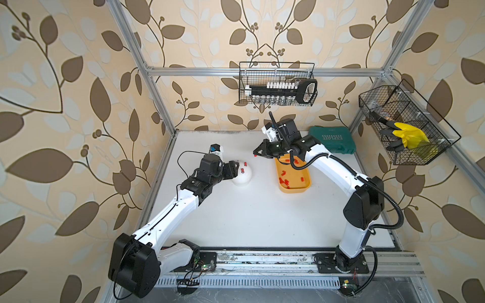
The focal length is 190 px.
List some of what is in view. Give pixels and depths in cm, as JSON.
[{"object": "socket set rail black", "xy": [304, 91], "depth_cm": 85.5}, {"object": "aluminium base rail", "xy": [231, 269], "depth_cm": 73.6}, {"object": "green plastic tool case", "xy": [337, 139], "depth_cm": 111.9}]
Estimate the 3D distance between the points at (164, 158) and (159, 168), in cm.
7.5
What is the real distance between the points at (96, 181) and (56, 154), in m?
0.16
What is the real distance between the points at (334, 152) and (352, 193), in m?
0.65
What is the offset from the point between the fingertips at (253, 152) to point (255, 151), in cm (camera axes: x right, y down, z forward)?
0.4, -0.5, -1.3
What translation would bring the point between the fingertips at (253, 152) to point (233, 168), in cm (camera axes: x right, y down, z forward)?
-8.3, 6.1, -8.3
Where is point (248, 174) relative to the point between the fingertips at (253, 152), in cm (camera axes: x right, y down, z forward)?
-2.5, 10.9, 10.3
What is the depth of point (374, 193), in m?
0.51
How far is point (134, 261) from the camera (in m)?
0.43
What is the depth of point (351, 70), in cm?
94.3
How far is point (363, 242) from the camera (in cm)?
57.6
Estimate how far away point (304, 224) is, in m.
0.86
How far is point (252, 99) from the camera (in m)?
0.88
